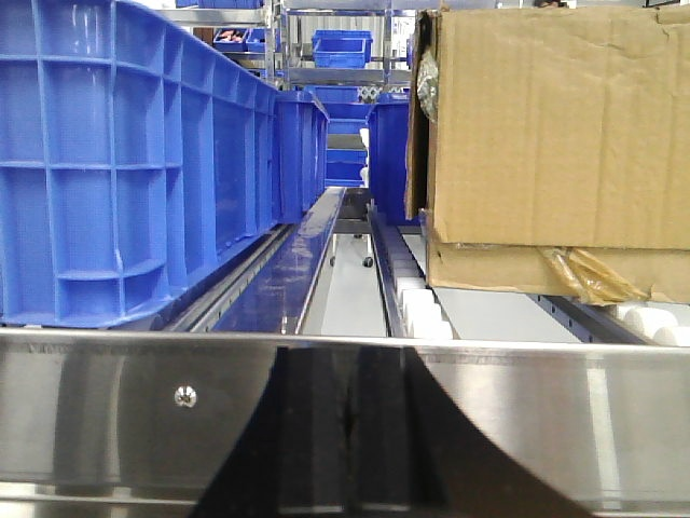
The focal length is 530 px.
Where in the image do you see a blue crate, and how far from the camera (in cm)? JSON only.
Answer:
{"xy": [120, 162], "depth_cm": 27.6}

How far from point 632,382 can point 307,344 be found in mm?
134

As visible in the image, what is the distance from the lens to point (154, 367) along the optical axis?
0.216m

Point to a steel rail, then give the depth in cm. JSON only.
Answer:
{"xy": [129, 410], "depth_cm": 22.3}

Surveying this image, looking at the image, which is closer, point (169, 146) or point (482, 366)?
point (482, 366)

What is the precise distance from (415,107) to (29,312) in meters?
0.277

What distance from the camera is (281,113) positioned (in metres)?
0.675

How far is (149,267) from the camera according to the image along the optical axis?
29.7cm

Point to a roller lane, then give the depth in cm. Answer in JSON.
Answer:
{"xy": [410, 291], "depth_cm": 38.6}

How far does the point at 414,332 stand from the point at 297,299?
7.7cm

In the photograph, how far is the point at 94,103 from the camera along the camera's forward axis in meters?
0.262

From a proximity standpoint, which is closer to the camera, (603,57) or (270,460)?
(270,460)

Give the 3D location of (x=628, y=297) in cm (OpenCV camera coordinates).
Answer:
(20.0, 3.9, 37.5)

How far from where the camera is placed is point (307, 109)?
71.1 centimetres

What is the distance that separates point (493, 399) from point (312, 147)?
60.1cm

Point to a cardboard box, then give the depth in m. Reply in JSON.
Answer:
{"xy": [549, 139], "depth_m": 0.363}

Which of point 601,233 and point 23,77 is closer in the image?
point 23,77

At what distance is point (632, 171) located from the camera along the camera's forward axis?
36.1 centimetres

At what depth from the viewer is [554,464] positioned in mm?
233

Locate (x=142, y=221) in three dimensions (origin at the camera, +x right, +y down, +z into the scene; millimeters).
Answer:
(-112, -11, 298)

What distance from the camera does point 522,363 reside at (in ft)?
0.684
